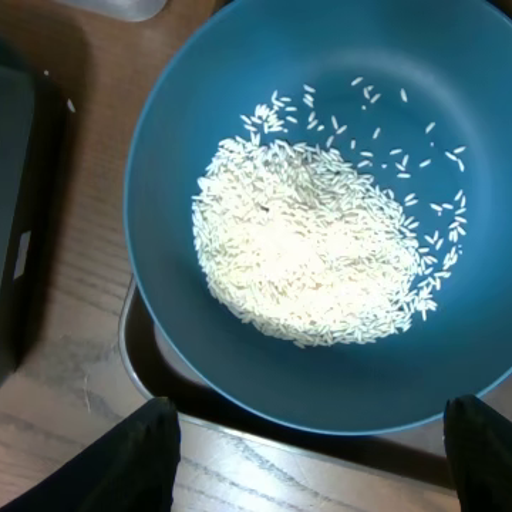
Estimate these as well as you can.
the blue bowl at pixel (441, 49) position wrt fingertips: Right 0.060 m, up 0.065 m, forward 0.165 m.
